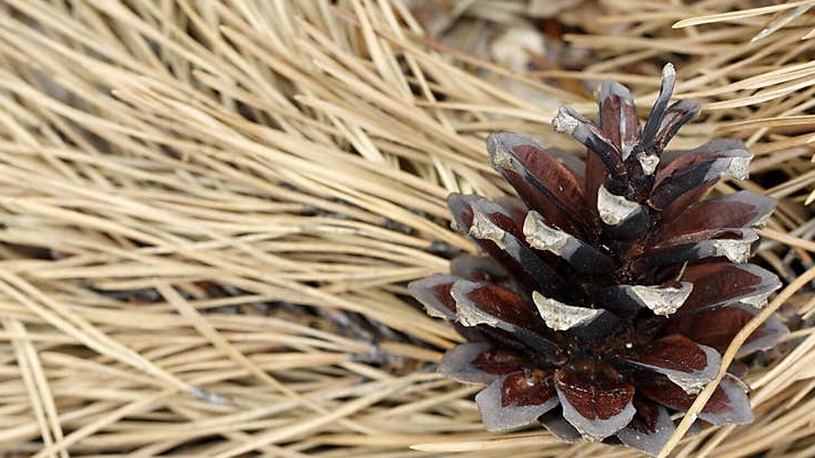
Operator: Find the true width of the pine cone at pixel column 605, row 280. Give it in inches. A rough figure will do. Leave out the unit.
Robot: 2
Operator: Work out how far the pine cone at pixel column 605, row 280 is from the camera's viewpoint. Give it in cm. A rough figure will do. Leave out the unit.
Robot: 18
